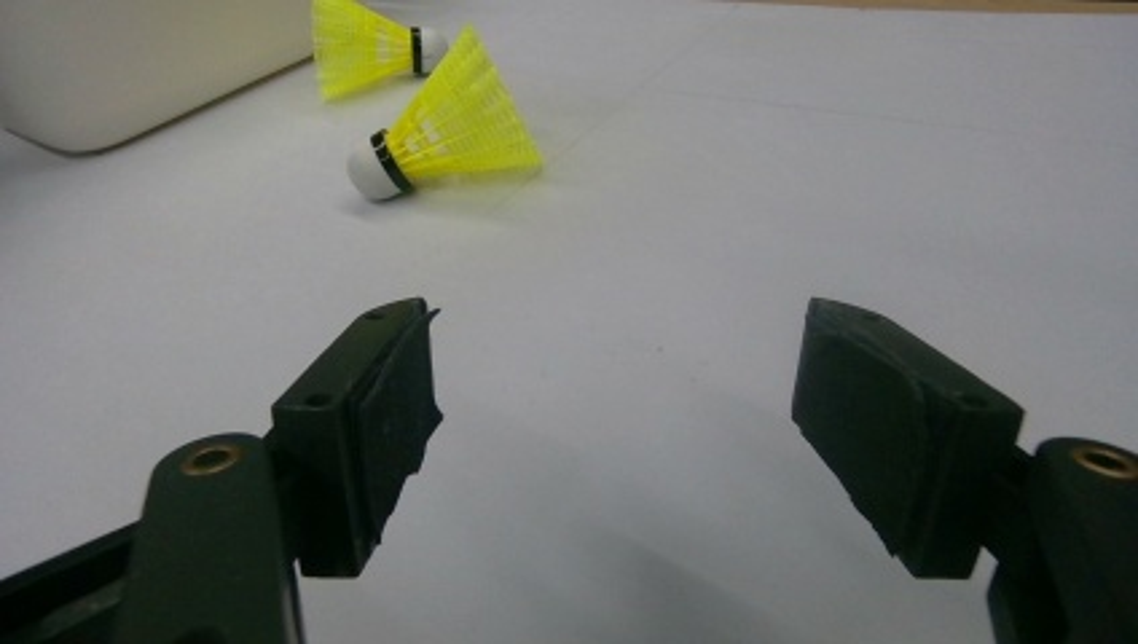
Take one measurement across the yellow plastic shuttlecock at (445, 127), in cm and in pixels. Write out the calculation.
True size: about 7.4 cm
Edge pixels: (353, 176), (507, 94)
Apparent size = sqrt((507 - 353)^2 + (176 - 94)^2) = 174 px
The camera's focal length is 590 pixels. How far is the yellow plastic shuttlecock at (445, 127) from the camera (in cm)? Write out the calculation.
Depth = focal length * true size / apparent size = 590 * 7.4 / 174 = 25.1 cm
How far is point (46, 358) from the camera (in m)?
0.208
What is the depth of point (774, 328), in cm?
17.7
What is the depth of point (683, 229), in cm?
21.9
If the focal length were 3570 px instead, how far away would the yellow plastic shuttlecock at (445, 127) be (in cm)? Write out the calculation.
Depth = focal length * true size / apparent size = 3570 * 7.4 / 174 = 151.8 cm
